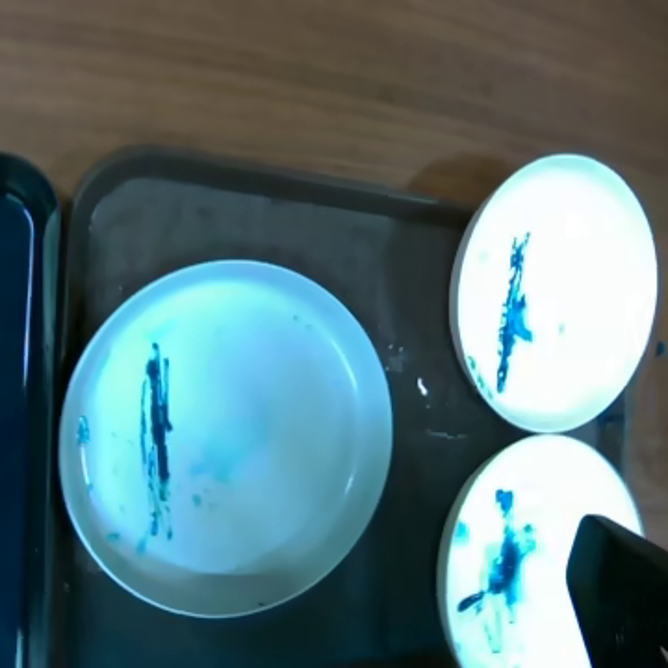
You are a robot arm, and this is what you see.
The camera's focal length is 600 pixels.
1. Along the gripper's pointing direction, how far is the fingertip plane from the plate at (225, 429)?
The plate at (225, 429) is 206mm ahead.
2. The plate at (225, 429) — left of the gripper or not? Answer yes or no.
yes
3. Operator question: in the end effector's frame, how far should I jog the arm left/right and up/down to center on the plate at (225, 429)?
It's 24mm left and 121mm down in the gripper's frame.
